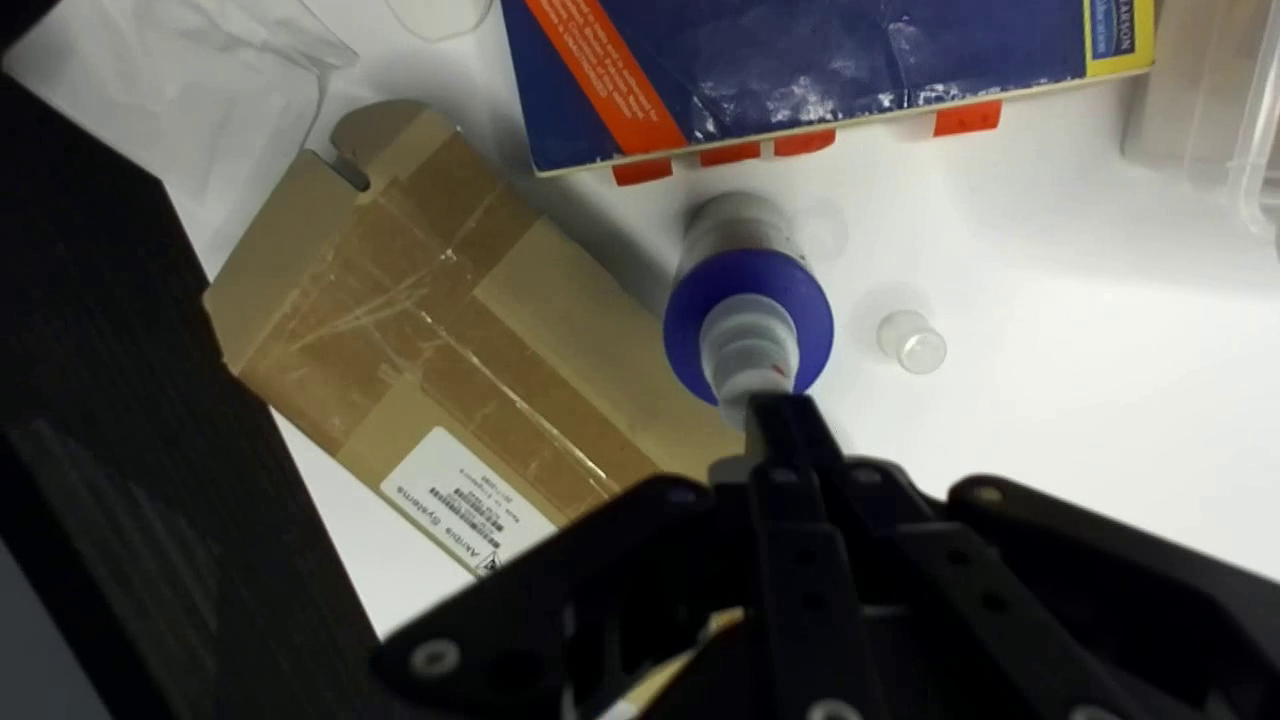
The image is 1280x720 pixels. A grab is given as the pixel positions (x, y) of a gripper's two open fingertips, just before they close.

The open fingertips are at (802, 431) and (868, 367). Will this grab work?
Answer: No

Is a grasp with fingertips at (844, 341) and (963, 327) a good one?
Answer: Yes

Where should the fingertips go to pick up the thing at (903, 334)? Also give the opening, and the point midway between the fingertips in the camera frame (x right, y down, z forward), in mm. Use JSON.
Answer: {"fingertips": [[868, 369], [939, 300]], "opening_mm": 45, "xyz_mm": [123, -13, 350]}

